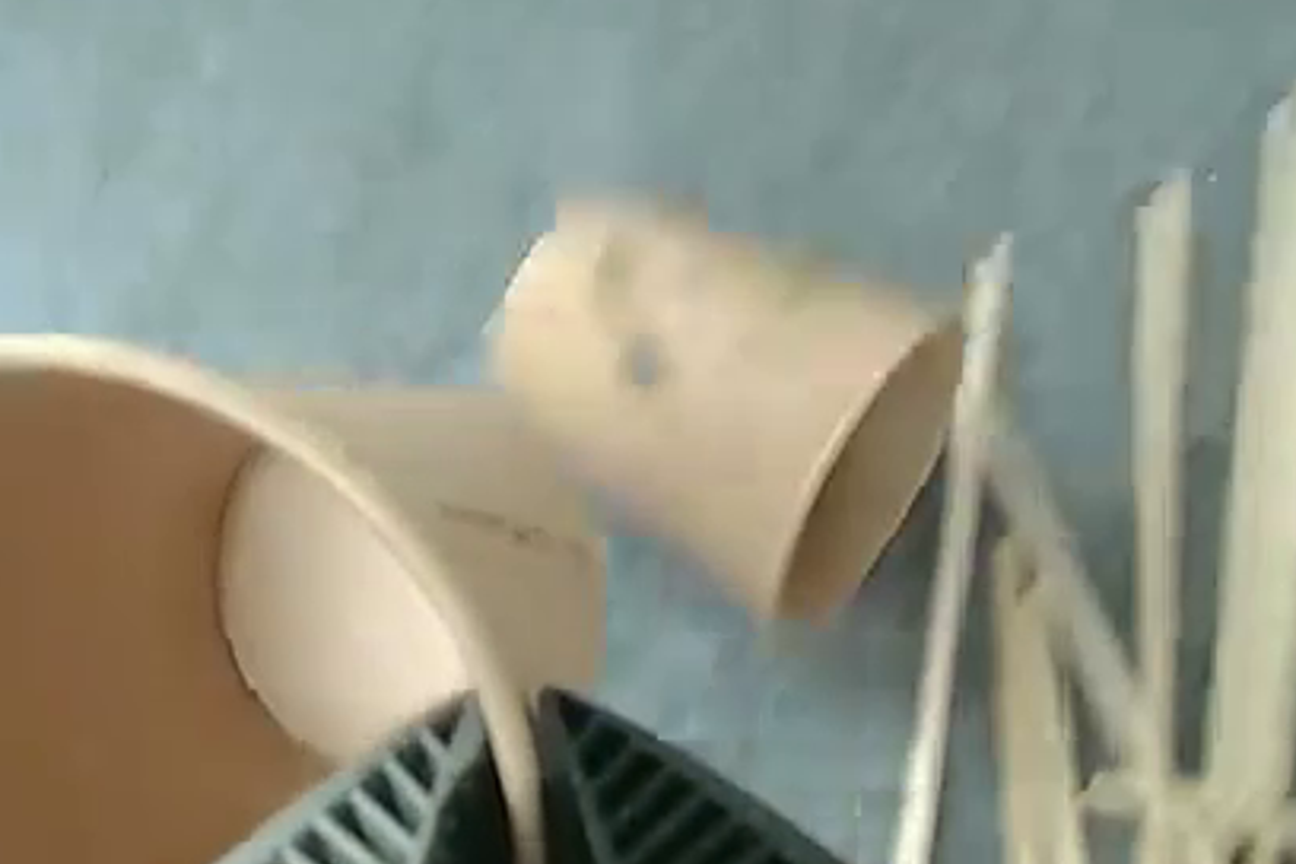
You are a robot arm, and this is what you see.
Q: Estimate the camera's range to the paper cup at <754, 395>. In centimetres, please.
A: roughly 26 centimetres
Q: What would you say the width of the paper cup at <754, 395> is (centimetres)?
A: roughly 6 centimetres
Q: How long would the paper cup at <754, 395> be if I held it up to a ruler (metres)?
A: roughly 0.10 metres
